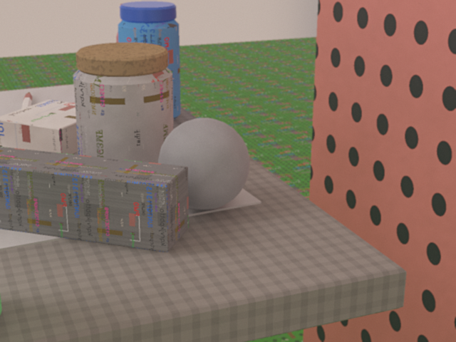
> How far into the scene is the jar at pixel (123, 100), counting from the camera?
Approximately 58.5 cm
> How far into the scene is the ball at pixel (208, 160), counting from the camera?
Approximately 51.7 cm
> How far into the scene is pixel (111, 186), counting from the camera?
Approximately 48.2 cm
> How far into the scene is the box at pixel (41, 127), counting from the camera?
Approximately 66.0 cm
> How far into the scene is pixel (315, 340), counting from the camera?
Approximately 111.7 cm
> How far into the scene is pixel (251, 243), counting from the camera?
Approximately 50.4 cm
